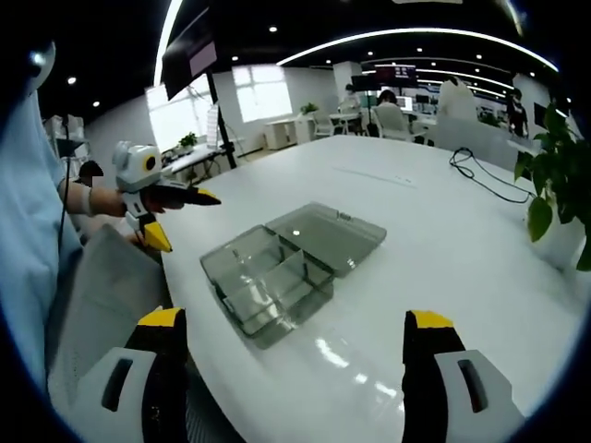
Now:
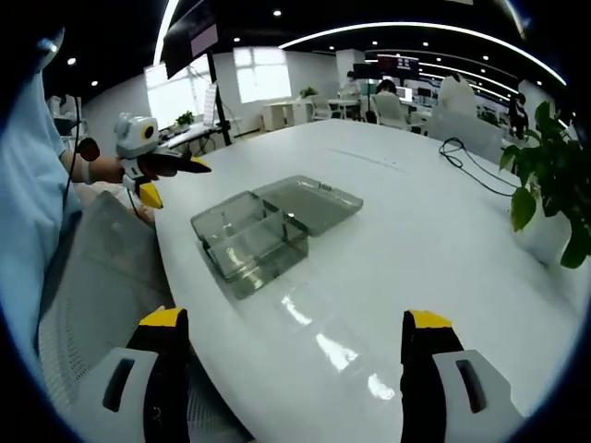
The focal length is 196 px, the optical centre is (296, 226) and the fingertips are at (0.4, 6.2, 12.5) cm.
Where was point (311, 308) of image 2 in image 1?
[341, 355]
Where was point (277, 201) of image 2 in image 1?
[294, 236]
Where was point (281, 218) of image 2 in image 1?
[301, 257]
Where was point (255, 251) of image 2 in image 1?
[274, 293]
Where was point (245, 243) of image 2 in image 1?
[263, 287]
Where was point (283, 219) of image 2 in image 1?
[304, 258]
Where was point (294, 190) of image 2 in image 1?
[310, 221]
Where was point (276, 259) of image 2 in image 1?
[301, 307]
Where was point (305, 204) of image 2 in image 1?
[324, 238]
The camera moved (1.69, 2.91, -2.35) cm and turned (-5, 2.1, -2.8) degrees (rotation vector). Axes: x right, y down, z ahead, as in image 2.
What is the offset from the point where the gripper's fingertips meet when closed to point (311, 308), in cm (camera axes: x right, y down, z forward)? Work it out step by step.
Same point in image 1: (341, 355)
Lens distortion: too large to triangulate
Depth ≈ 20.0 cm
Right of the camera ≈ 1.6 cm
Down from the camera ≈ 9.1 cm
Offset = (right, down, depth) − fingertips = (1.6, 9.1, 20.0) − (0.4, 6.2, 12.5) = (1.2, 2.9, 7.5) cm
Is that point where the fingertips would close? no
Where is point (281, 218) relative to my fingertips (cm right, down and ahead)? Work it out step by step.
Same point in image 1: (301, 257)
Lens distortion: small
With the camera's turn undone = (301, 257) rotated by (5, -2.1, 2.8) degrees = (293, 240)
Shift in y = 240 − 218 = 22 px
Pixels from centre = 240 − 226 = 14 px
Depth = (focal length × move down − pixels from centre × move ahead) ÷ shift = (196 × 2.91 − 14 × (-2.35)) ÷ 22 = (570.36 − (-32.9)) ÷ 22 = 603.26 ÷ 22 = 27.4 cm
Right of the camera = (x − centre x) × depth ÷ focal length = (281 − 296) × 27.4 ÷ 196 = -2.1 cm
Down from the camera = (y − centre y) × depth ÷ focal length = (218 − 226) × 27.4 ÷ 196 = -1.1 cm
Offset = (right, down, depth) − fingertips = (-2.1, -1.1, 27.4) − (0.4, 6.2, 12.5) = (-2.5, -7.3, 14.9) cm
Is that point where the fingertips would close? no
